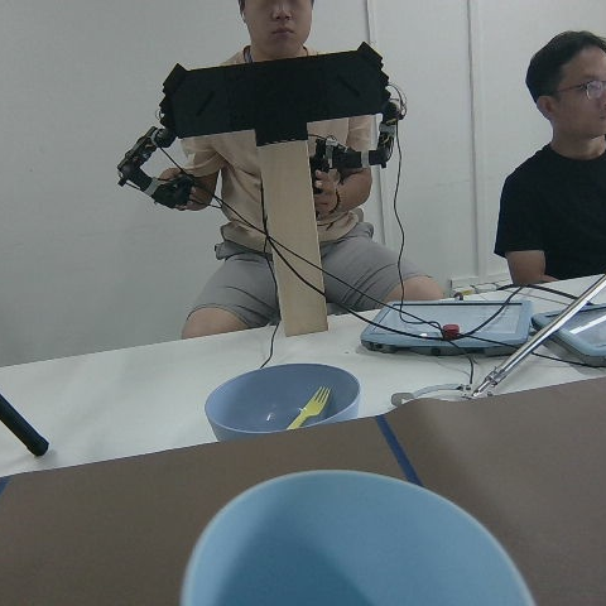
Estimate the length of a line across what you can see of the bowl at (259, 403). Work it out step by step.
Physical size ≈ 19.5 cm
Opposite edges: (206, 410), (359, 384)
Apparent size = √((359 − 206)² + (410 − 384)²) = 155 px
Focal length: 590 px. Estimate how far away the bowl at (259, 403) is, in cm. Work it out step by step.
Depth = focal length × physical size ÷ apparent size = 590 × 19.5 ÷ 155 = 74.2 cm
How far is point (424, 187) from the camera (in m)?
2.52
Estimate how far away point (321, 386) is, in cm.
80.4
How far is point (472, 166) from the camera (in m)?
2.53
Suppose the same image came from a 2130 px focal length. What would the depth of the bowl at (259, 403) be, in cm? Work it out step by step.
Depth = focal length × physical size ÷ apparent size = 2130 × 19.5 ÷ 155 = 268.0 cm
